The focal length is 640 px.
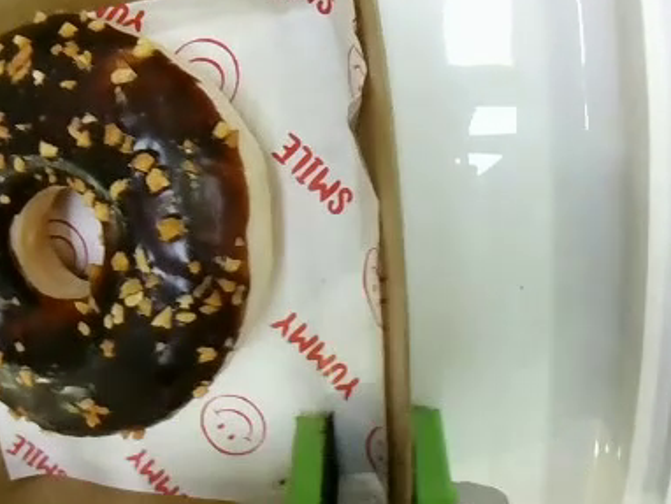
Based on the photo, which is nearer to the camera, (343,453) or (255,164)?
(255,164)

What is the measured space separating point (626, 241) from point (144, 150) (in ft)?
0.321

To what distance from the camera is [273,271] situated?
14.7 centimetres

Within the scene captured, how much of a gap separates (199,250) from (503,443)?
8.9 cm

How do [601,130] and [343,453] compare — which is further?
[343,453]

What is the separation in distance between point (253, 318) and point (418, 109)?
0.059 metres

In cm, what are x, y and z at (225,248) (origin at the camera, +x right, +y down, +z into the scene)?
(-2.1, -0.1, 12.0)

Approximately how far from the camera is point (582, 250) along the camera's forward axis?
134 millimetres

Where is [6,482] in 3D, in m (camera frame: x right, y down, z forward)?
(-0.102, 0.072, 0.171)

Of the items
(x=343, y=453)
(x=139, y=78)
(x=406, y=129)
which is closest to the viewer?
(x=139, y=78)

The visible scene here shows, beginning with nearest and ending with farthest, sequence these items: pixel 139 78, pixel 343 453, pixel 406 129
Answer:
1. pixel 139 78
2. pixel 406 129
3. pixel 343 453

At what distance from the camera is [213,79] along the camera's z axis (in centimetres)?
13.8

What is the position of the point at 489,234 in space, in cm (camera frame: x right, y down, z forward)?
(3.4, -0.4, 13.8)

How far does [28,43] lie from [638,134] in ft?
0.413

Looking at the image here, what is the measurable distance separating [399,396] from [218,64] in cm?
8.2

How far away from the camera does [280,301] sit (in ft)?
0.491

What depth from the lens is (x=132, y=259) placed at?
0.387 feet

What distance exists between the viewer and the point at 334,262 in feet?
0.476

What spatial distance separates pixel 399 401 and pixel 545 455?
4.8 centimetres

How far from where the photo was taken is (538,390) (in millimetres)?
145

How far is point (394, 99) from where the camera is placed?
134 millimetres

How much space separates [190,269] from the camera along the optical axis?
118mm
